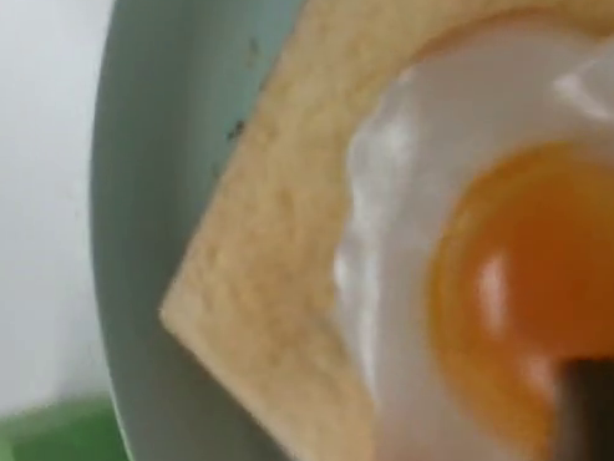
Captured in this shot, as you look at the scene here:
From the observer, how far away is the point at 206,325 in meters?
0.200

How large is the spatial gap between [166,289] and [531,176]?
3.69 inches

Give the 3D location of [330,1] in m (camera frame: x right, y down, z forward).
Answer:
(0.004, -0.034, 0.168)

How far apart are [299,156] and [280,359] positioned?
0.035m

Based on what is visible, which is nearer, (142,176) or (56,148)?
(142,176)

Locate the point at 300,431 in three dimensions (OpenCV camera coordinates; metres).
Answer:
(-0.001, 0.033, 0.187)

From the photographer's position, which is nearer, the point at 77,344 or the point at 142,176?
the point at 142,176

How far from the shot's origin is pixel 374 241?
0.531ft

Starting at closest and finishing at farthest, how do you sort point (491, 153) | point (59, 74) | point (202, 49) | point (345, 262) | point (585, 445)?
point (585, 445) → point (491, 153) → point (345, 262) → point (202, 49) → point (59, 74)

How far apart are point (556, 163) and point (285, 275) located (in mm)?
53

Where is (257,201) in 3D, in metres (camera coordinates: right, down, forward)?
(-0.008, -0.005, 0.184)

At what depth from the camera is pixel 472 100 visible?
148mm

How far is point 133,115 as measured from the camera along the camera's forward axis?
21.7cm

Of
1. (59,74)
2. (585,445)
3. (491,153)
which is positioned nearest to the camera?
(585,445)

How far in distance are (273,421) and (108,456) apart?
0.189 ft

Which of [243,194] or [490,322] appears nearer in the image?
[490,322]

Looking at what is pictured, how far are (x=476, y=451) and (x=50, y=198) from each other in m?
0.139

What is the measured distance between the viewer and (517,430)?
152 mm

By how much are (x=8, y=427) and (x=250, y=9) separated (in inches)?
3.78

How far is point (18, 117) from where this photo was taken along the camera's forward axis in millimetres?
266

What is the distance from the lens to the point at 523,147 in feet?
0.479

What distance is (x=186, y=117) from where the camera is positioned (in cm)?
21.8

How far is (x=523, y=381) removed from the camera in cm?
15.0
